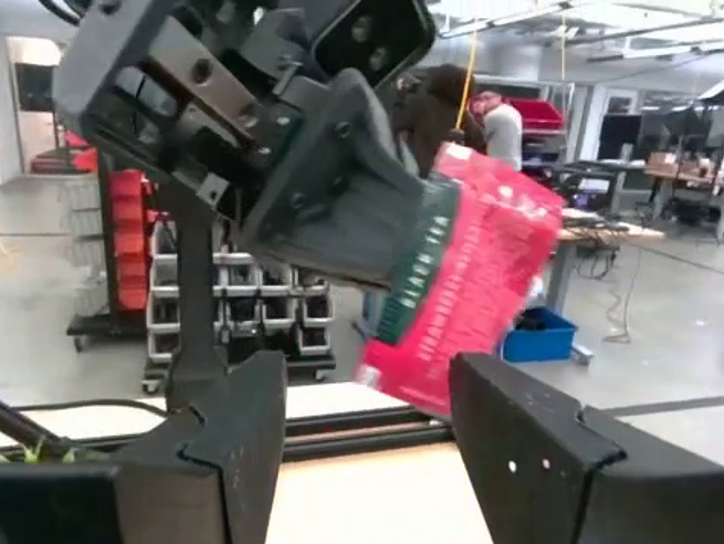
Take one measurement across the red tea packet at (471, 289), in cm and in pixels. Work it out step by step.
True span ≈ 3.9 cm
Opposite edges: (400, 261), (519, 308)
Apparent span = sqrt((519 - 400)^2 + (308 - 261)^2) = 128 px
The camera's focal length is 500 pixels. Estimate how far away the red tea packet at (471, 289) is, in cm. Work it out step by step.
Distance from the camera = focal length * true span / apparent span = 500 * 3.9 / 128 = 15.2 cm
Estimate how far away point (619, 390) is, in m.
2.533
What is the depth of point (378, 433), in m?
0.724
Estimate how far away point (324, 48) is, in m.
0.182
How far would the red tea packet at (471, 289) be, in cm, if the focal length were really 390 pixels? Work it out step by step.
Distance from the camera = focal length * true span / apparent span = 390 * 3.9 / 128 = 11.9 cm
